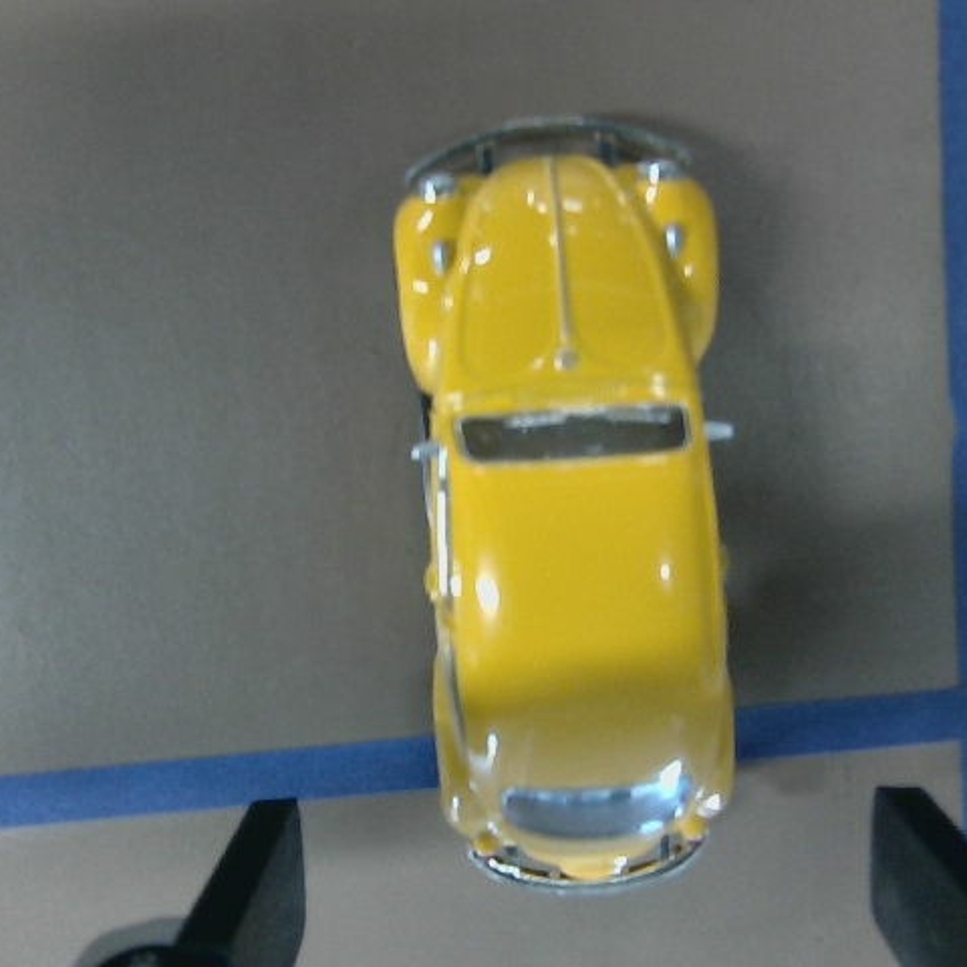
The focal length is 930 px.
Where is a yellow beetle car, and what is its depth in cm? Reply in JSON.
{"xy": [557, 262], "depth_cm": 13.0}
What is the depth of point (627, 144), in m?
0.156
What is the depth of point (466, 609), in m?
0.130
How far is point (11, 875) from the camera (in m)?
0.172
